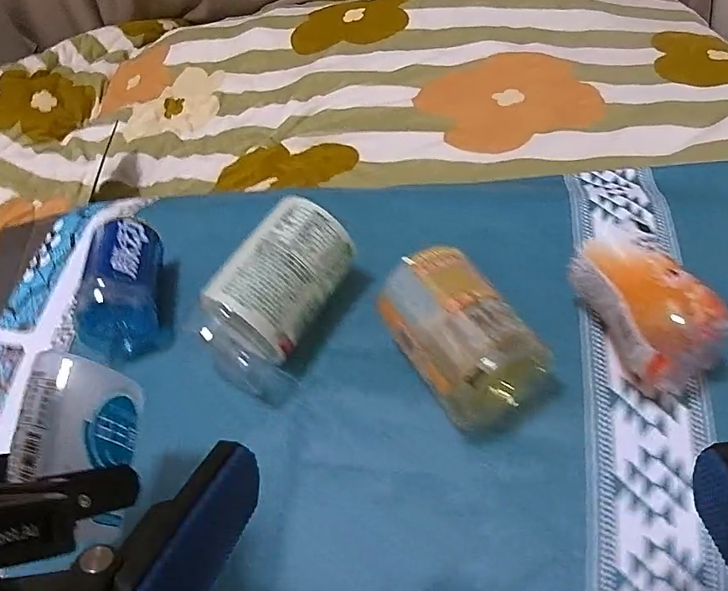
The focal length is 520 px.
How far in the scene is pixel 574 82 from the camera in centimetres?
73.2

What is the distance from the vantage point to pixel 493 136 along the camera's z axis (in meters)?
0.696

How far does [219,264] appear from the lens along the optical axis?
39.2cm

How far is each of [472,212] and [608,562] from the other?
250 millimetres

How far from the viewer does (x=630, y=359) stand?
0.763 ft

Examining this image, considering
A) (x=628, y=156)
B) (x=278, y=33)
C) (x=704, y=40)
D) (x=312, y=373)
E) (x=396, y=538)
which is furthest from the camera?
(x=278, y=33)

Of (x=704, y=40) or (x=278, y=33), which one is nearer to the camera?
(x=704, y=40)

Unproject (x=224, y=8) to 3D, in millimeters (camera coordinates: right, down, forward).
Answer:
(-461, -850, 1348)

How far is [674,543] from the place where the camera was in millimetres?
197

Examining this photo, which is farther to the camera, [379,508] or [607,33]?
[607,33]

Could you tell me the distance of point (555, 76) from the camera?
75.1cm

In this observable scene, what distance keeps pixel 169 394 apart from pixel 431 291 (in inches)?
7.70

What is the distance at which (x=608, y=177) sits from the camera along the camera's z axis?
1.211 feet

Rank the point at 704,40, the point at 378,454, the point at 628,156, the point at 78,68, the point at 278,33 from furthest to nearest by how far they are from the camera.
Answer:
the point at 78,68
the point at 278,33
the point at 704,40
the point at 628,156
the point at 378,454

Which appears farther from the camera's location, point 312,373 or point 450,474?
point 312,373

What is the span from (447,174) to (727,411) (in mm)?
506

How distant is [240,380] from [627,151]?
0.575 m

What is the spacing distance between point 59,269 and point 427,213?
1.195ft

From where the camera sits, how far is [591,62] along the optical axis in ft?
2.501

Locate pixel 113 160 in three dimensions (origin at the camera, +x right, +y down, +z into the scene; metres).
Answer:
(-0.507, -0.260, 0.910)

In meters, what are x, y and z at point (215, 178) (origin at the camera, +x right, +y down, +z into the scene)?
(-0.247, -0.187, 0.805)

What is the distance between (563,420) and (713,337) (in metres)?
0.091

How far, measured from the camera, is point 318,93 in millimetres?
867
